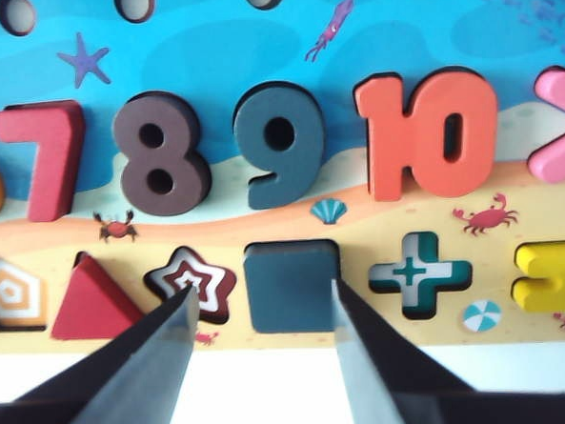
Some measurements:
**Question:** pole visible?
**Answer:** nope

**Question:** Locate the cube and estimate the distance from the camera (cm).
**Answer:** [292, 286], 16.0cm

